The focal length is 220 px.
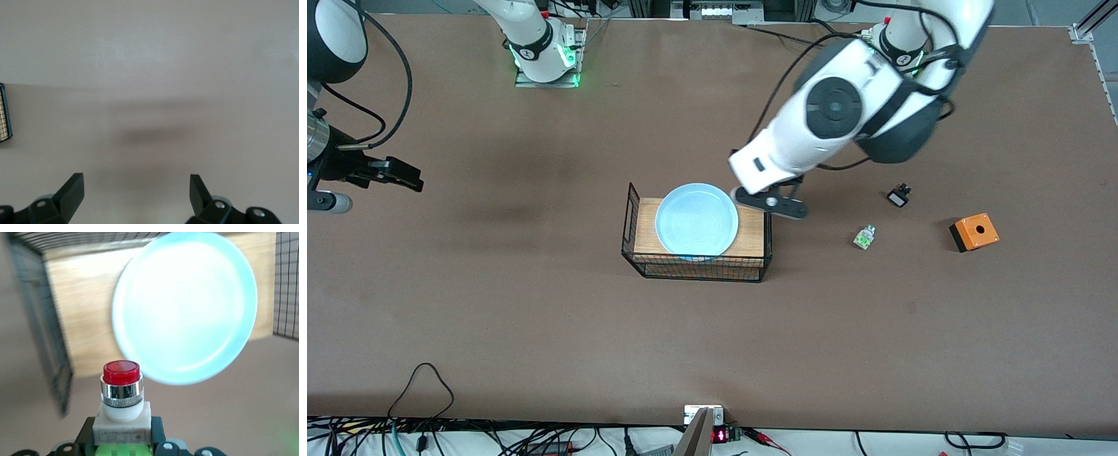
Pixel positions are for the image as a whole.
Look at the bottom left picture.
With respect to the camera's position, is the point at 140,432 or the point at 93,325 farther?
the point at 93,325

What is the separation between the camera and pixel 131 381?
0.133 m

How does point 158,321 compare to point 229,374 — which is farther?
point 229,374

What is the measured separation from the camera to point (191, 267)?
275mm

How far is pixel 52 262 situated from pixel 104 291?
64 millimetres

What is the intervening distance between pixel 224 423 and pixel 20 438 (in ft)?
1.577

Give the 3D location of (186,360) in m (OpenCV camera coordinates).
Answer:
(0.050, 0.023, 0.308)

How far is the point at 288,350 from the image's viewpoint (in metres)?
0.566

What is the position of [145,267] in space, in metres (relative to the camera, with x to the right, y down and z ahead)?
(-0.004, -0.088, 0.256)

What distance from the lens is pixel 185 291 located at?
0.929 feet

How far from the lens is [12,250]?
15.0 cm

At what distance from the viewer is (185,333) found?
299mm

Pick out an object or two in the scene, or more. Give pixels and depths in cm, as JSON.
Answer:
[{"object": "plate", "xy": [185, 306], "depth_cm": 28.9}, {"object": "red button", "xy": [121, 397], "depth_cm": 13.3}]

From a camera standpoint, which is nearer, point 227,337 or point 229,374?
point 227,337

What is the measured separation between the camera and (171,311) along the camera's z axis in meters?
0.286

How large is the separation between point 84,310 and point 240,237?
220 mm

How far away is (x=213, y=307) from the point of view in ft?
0.983

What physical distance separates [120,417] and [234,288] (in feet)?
0.779
